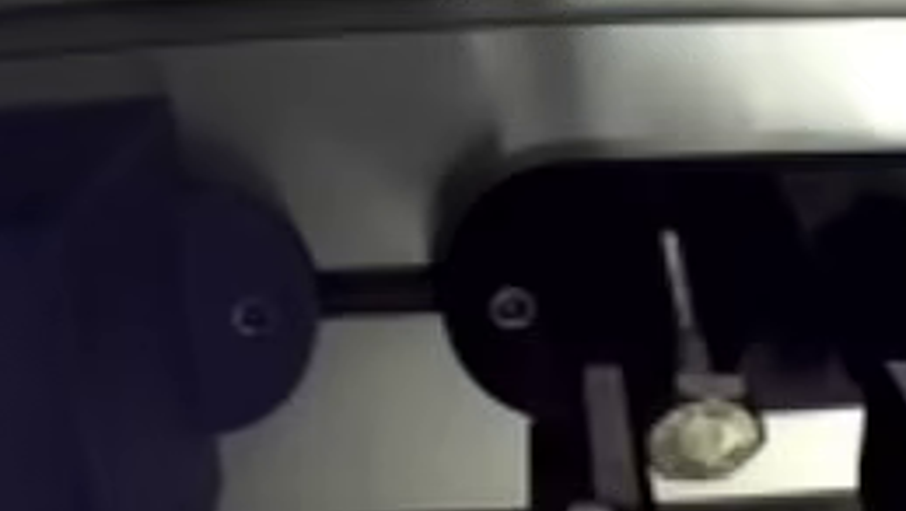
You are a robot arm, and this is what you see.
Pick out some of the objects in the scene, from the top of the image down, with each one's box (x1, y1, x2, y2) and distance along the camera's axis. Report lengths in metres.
metal bolt: [490, 287, 539, 332]; 0.223 m
metal bolt: [647, 399, 766, 480]; 0.187 m

